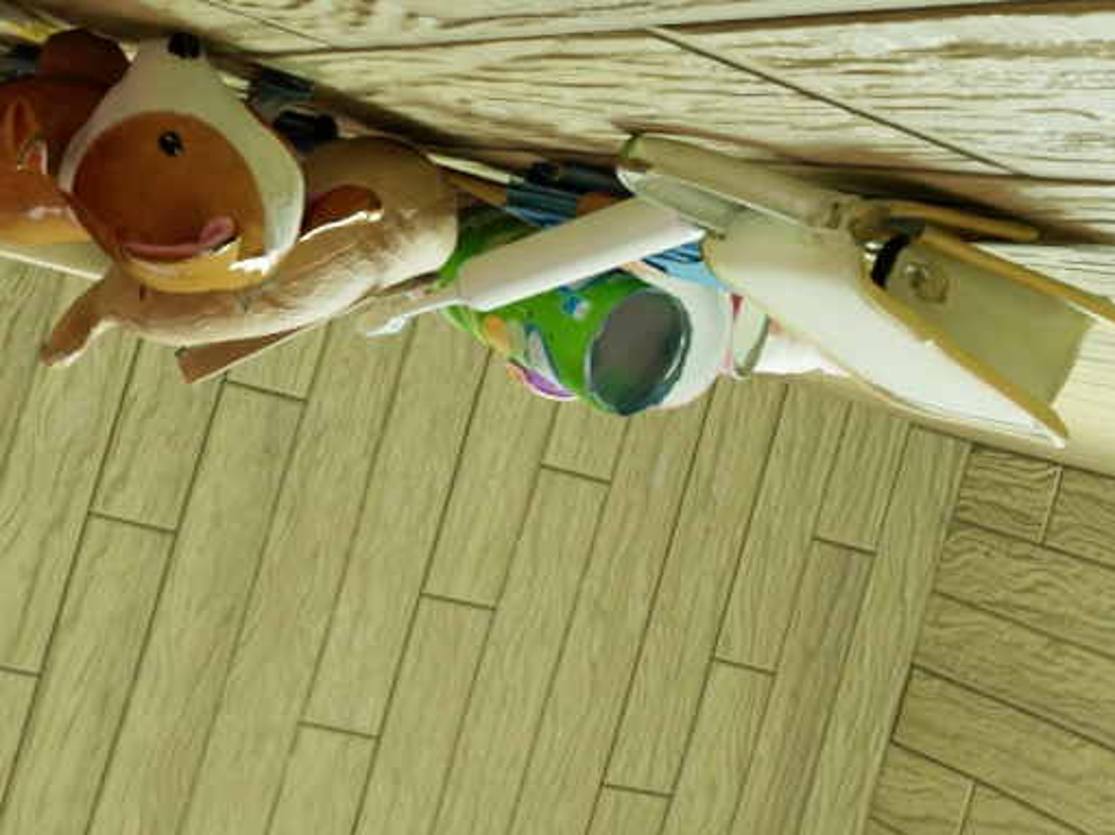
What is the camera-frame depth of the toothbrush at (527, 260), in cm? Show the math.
Edges: (357, 333), (675, 214)
True size across the line of sight ≈ 15.5 cm
Apparent size = √((675 − 357)² + (333 − 214)²) = 340 px
Focal length ≈ 2000 px
Distance from the camera = focal length × true size / apparent size = 2000 × 15.5 / 340 = 91.2 cm
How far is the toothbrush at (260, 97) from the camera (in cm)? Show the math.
Edges: (3, 48), (339, 128)
True size across the line of sight ≈ 19.0 cm
Apparent size = √((339 − 3)² + (128 − 48)²) = 345 px
Distance from the camera = focal length × true size / apparent size = 2000 × 19.0 / 345 = 110.1 cm
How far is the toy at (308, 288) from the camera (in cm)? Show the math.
Edges: (41, 363), (447, 177)
True size across the line of sight ≈ 22.3 cm
Apparent size = √((447 − 41)² + (363 − 177)²) = 447 px
Distance from the camera = focal length × true size / apparent size = 2000 × 22.3 / 447 = 99.8 cm
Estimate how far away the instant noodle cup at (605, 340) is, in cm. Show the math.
Edges: (510, 348), (732, 325)
True size across the line of sight ≈ 12.3 cm
Apparent size = √((732 − 510)² + (348 − 325)²) = 223 px
Distance from the camera = focal length × true size / apparent size = 2000 × 12.3 / 223 = 110.3 cm
